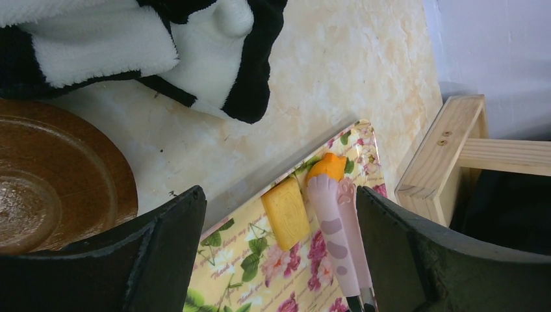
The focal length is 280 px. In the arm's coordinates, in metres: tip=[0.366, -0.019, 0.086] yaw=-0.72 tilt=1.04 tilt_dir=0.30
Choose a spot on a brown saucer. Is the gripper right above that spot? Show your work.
Brown saucer: at (69, 196)
Spot straight below the gripper: (213, 179)
Error right in the picture ≈ -0.084 m
Error up in the picture ≈ -0.001 m
Picture right, in the arm's axes = (cos(yaw), sin(yaw)) = (cos(-0.72), sin(-0.72)) = (0.752, -0.659)
Picture up, in the arm's axes = (-sin(yaw), cos(yaw)) = (0.659, 0.752)
Move = error right × picture right + error up × picture up = -0.084 × (0.752, -0.659) + (-0.001) × (0.659, 0.752) = (-0.064, 0.055) m
Goal = tip + move = (0.366, -0.019) + (-0.064, 0.055) = (0.302, 0.036) m
Distance to move = √((-0.064)² + 0.055²) = 0.084 m
Lined up (within 0.02 m)? 0.084 ≥ 0.02, so no
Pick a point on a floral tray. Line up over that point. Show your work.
Floral tray: at (251, 277)
Spot straight below the gripper: (213, 179)
Error right in the picture ≈ 0.034 m
Error up in the picture ≈ -0.082 m
Picture right, in the arm's axes = (cos(yaw), sin(yaw)) = (cos(-0.72), sin(-0.72)) = (0.752, -0.659)
Picture up, in the arm's axes = (-sin(yaw), cos(yaw)) = (0.659, 0.752)
Move = error right × picture right + error up × picture up = 0.034 × (0.752, -0.659) + (-0.082) × (0.659, 0.752) = (-0.028, -0.084) m
Goal = tip + move = (0.366, -0.019) + (-0.028, -0.084) = (0.338, -0.103) m
Distance to move = √((-0.028)² + (-0.084)²) = 0.089 m
Already lined up (within 0.02 m)? 0.089 ≥ 0.02, so no
